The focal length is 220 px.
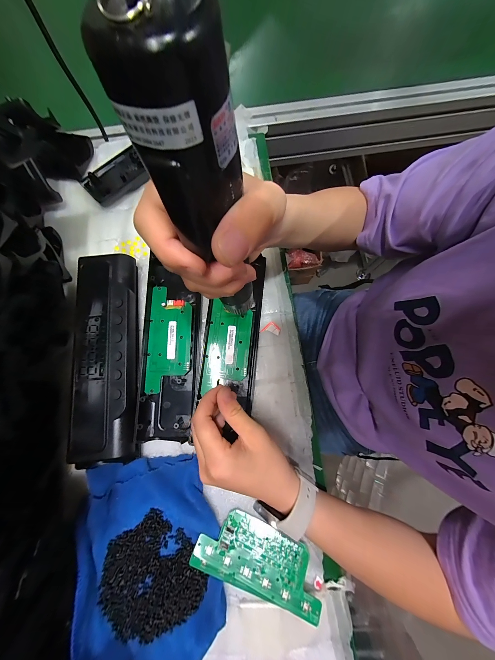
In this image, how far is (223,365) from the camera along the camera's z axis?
0.277 m

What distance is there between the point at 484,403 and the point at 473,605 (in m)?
0.185

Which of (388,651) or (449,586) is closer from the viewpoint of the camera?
(449,586)

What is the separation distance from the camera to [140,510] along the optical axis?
0.833ft

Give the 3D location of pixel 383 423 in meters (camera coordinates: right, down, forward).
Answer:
(0.190, 0.130, 0.310)

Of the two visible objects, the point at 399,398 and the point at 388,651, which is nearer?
the point at 399,398

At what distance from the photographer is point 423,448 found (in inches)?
9.45

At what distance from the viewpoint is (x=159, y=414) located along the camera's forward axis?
0.910ft

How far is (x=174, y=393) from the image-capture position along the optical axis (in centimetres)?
28.3

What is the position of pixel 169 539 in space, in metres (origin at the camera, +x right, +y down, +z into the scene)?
(-0.087, 0.235, 0.249)

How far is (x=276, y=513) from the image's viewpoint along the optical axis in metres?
0.206

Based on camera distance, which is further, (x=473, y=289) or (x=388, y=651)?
(x=388, y=651)

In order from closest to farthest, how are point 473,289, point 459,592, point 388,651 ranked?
point 473,289, point 459,592, point 388,651

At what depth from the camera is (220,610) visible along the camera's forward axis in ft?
0.750

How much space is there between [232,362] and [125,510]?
8.08 inches

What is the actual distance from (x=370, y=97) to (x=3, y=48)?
954mm

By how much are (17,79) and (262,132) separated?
84.1 centimetres

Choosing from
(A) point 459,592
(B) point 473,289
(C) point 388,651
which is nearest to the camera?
(B) point 473,289

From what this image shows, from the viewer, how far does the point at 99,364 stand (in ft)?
0.855

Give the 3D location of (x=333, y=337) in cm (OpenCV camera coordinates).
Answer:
(16.5, 1.4, 42.6)

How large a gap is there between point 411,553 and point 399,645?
0.311 metres

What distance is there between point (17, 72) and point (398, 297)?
1.146 meters

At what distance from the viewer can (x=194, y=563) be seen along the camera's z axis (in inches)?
9.43
